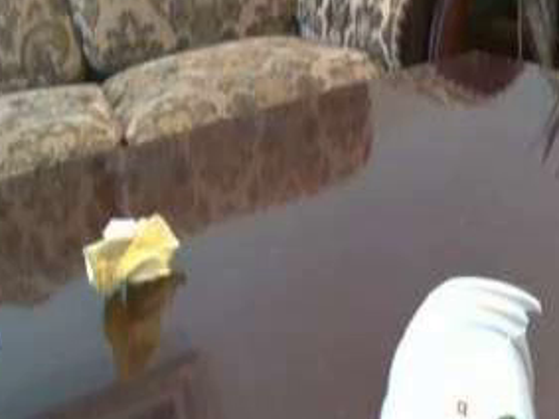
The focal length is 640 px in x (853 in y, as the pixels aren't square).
Query: Which object has the greater depth, the surface at <297, 12> or the surface at <427, 170>?
(A) the surface at <427, 170>
(B) the surface at <297, 12>
Result: (B)
Query: Is the surface at <411, 133> nearer the camera than the surface at <315, 74> is?
(A) No
(B) Yes
Result: (B)
Query: How far back from the lens is the surface at <500, 261>?
(A) 0.249 m
(B) 0.159 m
(C) 0.389 m
(D) 0.608 m
Result: (C)
Query: Which of the surface at <206, 289> and the surface at <133, 190> is at the front, depth-wise?
(A) the surface at <133, 190>
(B) the surface at <206, 289>
Result: (B)
